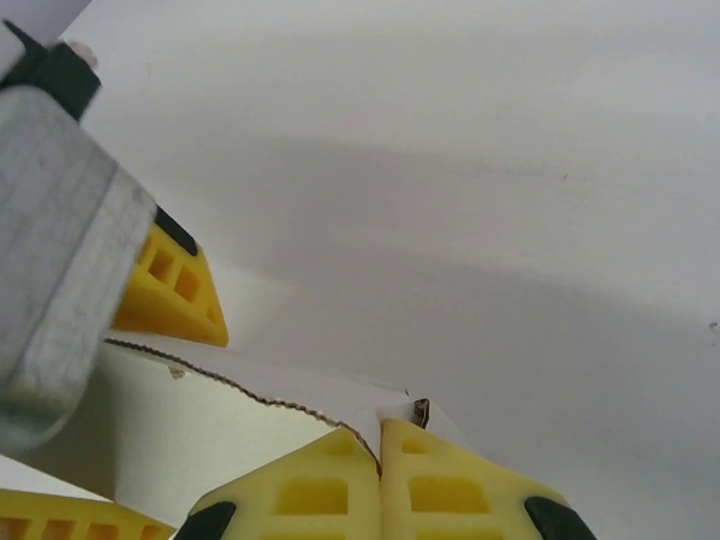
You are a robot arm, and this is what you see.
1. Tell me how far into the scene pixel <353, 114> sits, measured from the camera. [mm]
311 millimetres
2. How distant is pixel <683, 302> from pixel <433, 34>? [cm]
23.7 centimetres
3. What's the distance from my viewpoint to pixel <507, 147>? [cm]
25.3 centimetres
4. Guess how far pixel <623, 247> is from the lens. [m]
0.205 metres
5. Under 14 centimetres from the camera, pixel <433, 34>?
no
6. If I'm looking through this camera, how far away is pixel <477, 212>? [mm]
240 millimetres
